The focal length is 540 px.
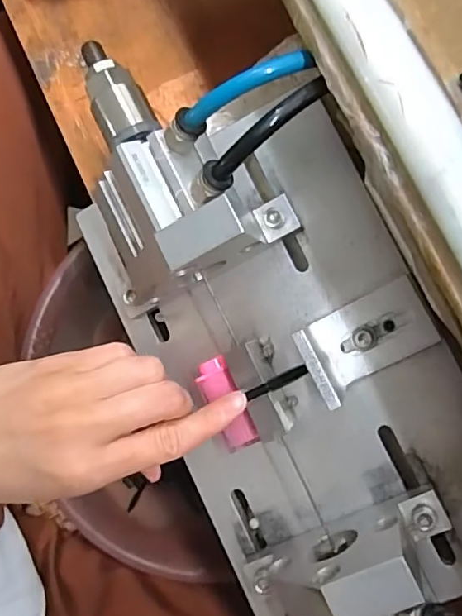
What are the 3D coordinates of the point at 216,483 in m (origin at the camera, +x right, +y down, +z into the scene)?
(-0.007, 0.098, 0.309)

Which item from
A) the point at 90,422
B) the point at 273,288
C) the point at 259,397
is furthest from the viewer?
the point at 273,288

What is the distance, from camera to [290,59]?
0.739 feet

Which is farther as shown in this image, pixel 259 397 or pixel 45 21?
pixel 45 21

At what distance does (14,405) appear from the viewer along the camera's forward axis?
24.6cm

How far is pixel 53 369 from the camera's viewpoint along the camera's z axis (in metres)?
0.257

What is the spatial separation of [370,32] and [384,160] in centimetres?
4.9

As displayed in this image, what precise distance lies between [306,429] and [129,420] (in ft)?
0.332

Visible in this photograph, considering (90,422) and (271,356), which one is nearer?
(90,422)

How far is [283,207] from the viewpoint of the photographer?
0.927ft

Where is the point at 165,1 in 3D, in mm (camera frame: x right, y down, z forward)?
(-44, -213, 371)

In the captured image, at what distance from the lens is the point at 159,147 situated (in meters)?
0.252

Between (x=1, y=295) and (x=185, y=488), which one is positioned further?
(x=185, y=488)

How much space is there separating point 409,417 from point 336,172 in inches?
5.32

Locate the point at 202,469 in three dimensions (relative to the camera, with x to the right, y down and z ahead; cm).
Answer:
(-1.6, 9.0, 31.1)

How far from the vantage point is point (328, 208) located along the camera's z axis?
292 millimetres

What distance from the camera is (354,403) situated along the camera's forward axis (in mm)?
290

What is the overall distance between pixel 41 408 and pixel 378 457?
0.171m

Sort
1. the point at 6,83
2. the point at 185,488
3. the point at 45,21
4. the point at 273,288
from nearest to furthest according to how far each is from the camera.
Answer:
the point at 273,288 → the point at 45,21 → the point at 6,83 → the point at 185,488

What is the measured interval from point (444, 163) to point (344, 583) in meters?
0.172

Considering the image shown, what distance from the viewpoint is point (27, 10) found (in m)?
0.367

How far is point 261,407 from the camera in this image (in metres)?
0.271

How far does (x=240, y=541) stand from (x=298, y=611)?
0.060 meters
